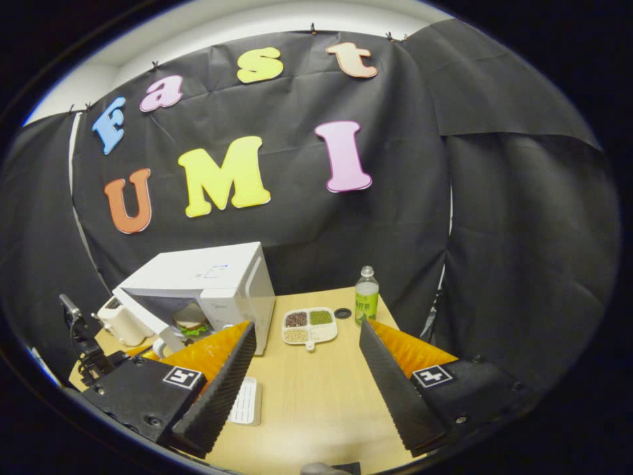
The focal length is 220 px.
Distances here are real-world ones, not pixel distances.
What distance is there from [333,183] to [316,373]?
2.250 ft

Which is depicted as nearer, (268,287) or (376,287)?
(376,287)

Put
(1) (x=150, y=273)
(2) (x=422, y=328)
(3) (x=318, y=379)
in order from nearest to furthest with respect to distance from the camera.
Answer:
1. (3) (x=318, y=379)
2. (1) (x=150, y=273)
3. (2) (x=422, y=328)

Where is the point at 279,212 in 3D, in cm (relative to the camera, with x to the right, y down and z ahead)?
(-13.9, -10.9, 78.2)

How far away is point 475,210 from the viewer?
63.6 centimetres

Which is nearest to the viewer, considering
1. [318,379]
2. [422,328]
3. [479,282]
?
[318,379]

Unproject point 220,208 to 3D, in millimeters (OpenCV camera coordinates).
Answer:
(-376, -131, 767)

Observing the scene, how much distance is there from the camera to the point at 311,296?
745mm

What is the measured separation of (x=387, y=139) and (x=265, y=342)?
0.89 meters

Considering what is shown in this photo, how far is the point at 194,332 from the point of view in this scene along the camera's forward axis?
1.620 ft

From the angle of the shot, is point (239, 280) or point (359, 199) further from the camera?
point (359, 199)

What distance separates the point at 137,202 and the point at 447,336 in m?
1.75

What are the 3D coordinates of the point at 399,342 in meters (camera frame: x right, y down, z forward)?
(0.051, 0.070, 0.104)

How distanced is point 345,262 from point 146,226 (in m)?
0.92

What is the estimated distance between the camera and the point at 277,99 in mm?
648

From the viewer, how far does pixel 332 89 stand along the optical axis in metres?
0.63

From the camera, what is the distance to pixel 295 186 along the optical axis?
758 millimetres

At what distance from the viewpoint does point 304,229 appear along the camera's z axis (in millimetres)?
803

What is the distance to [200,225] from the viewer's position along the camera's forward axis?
0.77 metres

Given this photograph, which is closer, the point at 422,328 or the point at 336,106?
the point at 336,106

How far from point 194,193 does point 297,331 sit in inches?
27.52

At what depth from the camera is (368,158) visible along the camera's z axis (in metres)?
0.72

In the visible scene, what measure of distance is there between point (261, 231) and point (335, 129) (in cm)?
52.8
